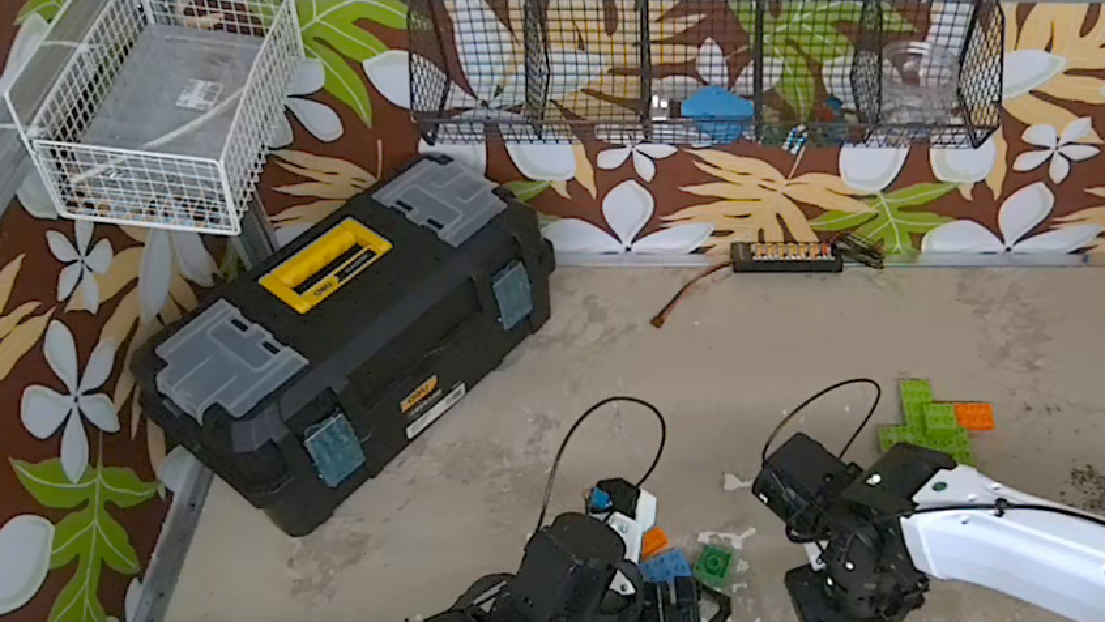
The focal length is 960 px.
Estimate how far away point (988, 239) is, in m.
1.255
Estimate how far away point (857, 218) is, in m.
1.227
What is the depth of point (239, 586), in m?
0.959
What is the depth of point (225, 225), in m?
0.824
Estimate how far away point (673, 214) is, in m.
1.228
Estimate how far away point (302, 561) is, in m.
0.972
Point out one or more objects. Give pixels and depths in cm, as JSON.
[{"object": "black power strip", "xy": [747, 255], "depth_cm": 123.1}, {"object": "black toolbox yellow handle", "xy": [314, 365], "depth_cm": 89.5}]
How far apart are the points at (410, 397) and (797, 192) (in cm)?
53.1
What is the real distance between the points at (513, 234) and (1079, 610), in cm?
68.8
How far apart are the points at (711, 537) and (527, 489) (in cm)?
20.3
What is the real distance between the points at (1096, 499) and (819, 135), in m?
0.485
